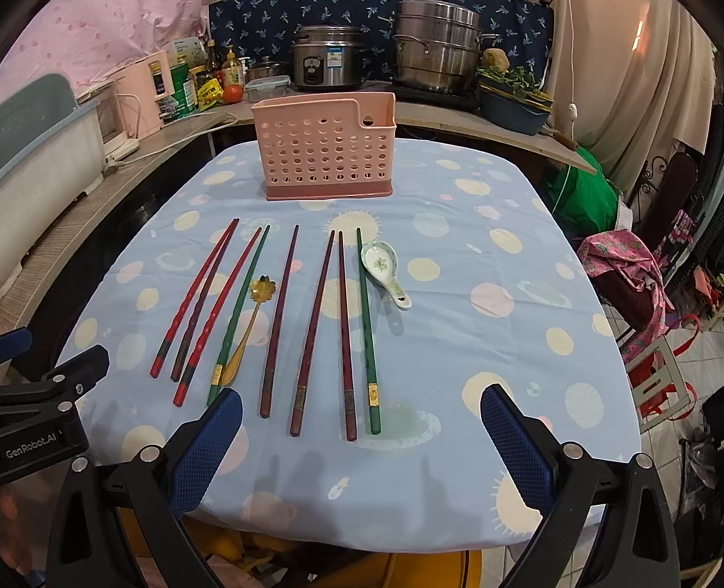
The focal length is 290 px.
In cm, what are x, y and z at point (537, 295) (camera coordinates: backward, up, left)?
(-29.3, 0.1, -19.9)

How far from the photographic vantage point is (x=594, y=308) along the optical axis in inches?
11.14

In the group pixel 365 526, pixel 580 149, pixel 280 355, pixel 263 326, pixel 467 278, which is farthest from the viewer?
pixel 580 149

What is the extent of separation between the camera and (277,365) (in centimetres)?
23.7

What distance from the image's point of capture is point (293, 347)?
250 millimetres

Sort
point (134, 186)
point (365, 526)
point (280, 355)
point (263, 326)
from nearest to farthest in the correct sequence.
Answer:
point (365, 526) < point (280, 355) < point (263, 326) < point (134, 186)

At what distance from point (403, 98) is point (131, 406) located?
3.187 ft

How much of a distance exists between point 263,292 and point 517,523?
0.308 m

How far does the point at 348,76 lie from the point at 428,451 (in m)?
1.068

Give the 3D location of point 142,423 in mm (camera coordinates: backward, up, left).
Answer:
(-190, -113, 198)

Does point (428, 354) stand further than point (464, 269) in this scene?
No

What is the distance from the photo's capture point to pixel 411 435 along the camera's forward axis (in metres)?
0.200

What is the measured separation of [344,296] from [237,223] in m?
0.203

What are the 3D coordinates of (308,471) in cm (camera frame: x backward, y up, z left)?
(-18.1, -12.6, 3.8)

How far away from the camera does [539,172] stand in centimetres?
76.7

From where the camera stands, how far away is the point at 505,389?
222 millimetres

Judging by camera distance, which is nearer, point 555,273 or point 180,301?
point 180,301

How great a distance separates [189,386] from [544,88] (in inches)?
54.40

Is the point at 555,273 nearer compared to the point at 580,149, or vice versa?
the point at 555,273

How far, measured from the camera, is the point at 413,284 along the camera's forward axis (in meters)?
0.298

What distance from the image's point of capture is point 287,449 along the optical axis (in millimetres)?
191

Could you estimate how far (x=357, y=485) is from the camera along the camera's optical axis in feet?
0.574

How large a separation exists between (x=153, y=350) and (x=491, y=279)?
0.368 metres
